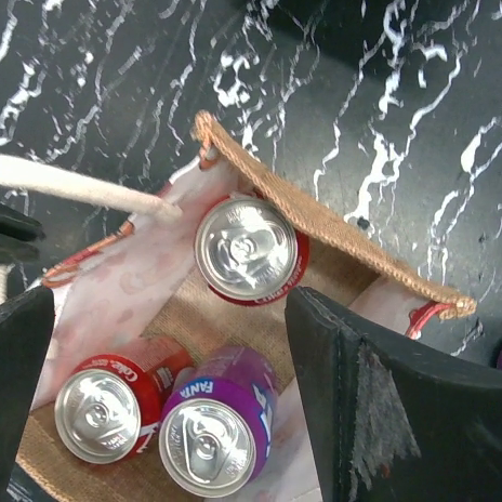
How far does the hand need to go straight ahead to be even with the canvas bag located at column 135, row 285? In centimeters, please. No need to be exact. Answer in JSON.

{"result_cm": 9}

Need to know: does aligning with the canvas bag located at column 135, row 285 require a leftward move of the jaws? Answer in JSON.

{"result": true}

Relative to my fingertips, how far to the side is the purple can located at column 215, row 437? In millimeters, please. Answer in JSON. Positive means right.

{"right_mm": 20}

